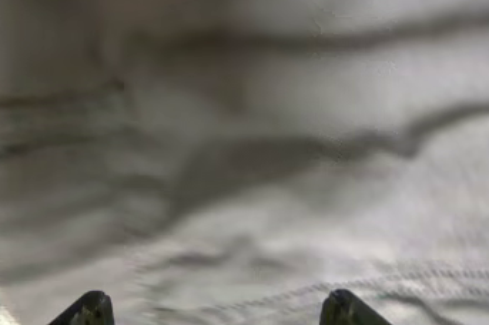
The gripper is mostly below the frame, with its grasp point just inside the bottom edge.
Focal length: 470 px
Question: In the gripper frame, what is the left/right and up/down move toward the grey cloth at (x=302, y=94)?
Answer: The gripper should go 2.8 centimetres to the right and 2.1 centimetres up.

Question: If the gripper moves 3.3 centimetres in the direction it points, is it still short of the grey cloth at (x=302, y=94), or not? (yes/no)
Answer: yes

